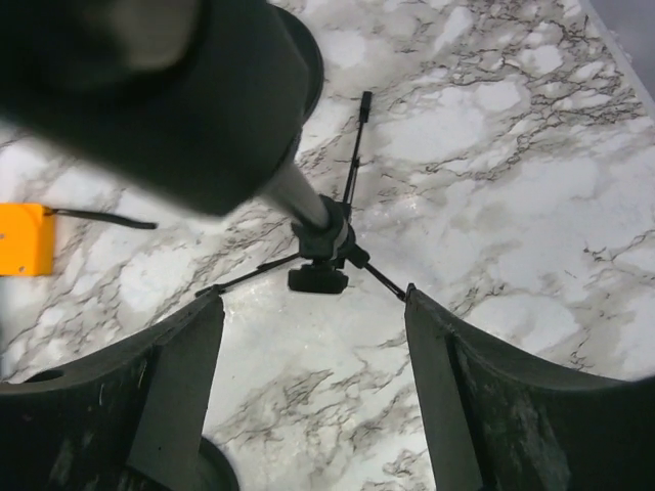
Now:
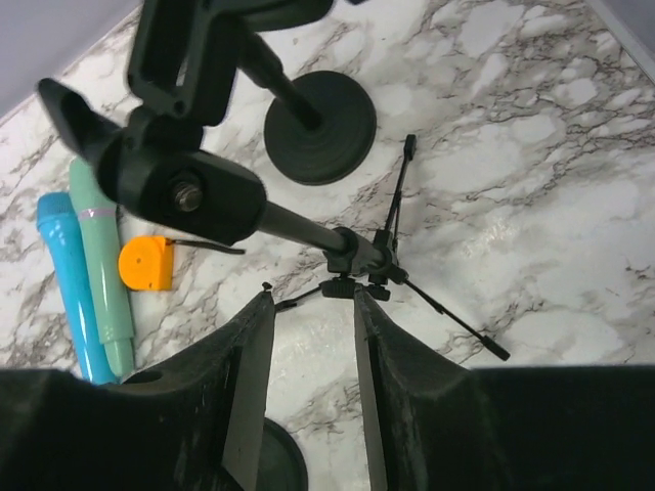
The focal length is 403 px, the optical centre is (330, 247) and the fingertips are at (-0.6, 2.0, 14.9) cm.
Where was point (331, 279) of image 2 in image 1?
[300, 266]
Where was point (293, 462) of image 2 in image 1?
[221, 479]
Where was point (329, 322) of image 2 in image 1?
[265, 313]
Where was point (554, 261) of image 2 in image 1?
[515, 241]
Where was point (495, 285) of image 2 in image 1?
[455, 268]
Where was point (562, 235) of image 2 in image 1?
[524, 214]
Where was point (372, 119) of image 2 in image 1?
[319, 69]
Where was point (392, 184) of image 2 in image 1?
[344, 149]
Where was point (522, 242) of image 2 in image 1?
[483, 221]
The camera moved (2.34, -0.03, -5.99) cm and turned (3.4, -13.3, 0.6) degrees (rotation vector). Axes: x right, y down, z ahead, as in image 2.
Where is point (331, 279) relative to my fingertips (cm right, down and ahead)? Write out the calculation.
Same point in image 1: (300, 266)
Lens distortion: small
With the camera's turn undone = (300, 266) rotated by (-3.4, 13.3, -0.6) degrees = (395, 290)
Disparity in x = 395 − 331 = 64 px
Pixels from centre = 395 − 330 = 65 px
Depth = (focal length × move right − pixels from centre × move ahead) / disparity = (403 × 2.34 − 65 × (-5.99)) / 64 = (943.02 − (-389.35)) / 64 = 1332.37 / 64 = 20.8 cm
Right of the camera = (x − centre x) × depth / focal length = (331 − 330) × 20.8 / 403 = 0.1 cm
Down from the camera = (y − centre y) × depth / focal length = (279 − 247) × 20.8 / 403 = 1.7 cm
From the fingertips = (right, down, depth) − fingertips = (0.1, 1.7, 20.8) − (-0.6, 2.0, 14.9) = (0.7, -0.3, 5.9) cm
If I closed now, would that point be between the fingertips? no
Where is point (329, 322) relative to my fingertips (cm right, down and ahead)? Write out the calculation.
Same point in image 1: (265, 313)
Lens distortion: small
With the camera's turn undone = (265, 313) rotated by (-3.4, 13.3, -0.6) degrees = (360, 337)
Disparity in x = 360 − 329 = 31 px
Pixels from centre = 360 − 330 = 30 px
Depth = (focal length × move right − pixels from centre × move ahead) / disparity = (403 × 2.34 − 30 × (-5.99)) / 31 = (943.02 − (-179.7)) / 31 = 1122.72 / 31 = 36.2 cm
Right of the camera = (x − centre x) × depth / focal length = (329 − 330) × 36.2 / 403 = -0.1 cm
Down from the camera = (y − centre y) × depth / focal length = (322 − 247) × 36.2 / 403 = 6.7 cm
From the fingertips = (right, down, depth) − fingertips = (-0.1, 6.7, 36.2) − (-0.6, 2.0, 14.9) = (0.5, 4.7, 21.3) cm
If I closed now, would that point be between the fingertips? no
